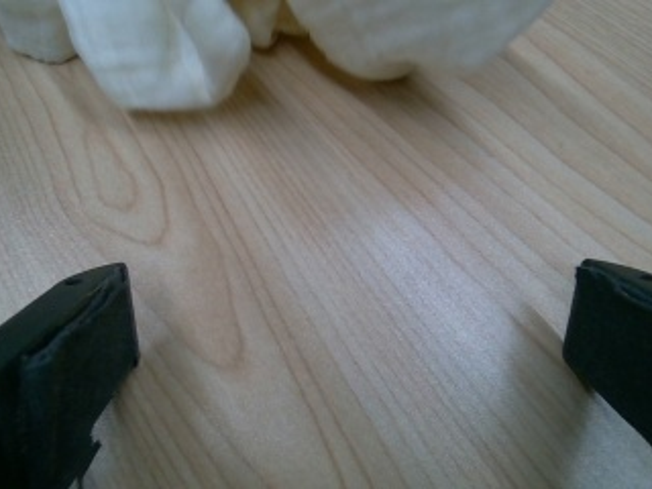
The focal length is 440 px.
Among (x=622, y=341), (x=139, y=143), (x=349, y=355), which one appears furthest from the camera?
(x=139, y=143)

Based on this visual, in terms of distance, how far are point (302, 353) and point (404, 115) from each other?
0.242ft

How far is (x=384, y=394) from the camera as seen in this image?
0.303 ft

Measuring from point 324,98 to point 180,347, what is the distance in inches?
3.14

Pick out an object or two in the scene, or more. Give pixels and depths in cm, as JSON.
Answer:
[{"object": "cloth", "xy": [161, 39], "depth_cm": 10.4}]

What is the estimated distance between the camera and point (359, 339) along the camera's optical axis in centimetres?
9.8

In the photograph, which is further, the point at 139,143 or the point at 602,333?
the point at 139,143

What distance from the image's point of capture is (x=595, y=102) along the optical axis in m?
0.132

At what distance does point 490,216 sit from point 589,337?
0.134ft

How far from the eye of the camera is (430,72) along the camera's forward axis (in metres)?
0.136

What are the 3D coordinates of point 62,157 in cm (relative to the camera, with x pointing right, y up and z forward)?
(-7.2, 2.4, 11.7)

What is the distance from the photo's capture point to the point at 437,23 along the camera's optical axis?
3.94 inches

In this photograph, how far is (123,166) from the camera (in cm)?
11.7

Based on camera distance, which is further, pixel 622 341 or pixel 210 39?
pixel 210 39

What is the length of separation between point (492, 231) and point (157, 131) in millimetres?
93

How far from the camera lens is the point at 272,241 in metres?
0.108

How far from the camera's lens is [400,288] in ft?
0.339

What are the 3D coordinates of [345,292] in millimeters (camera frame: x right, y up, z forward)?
(4, -11, 102)
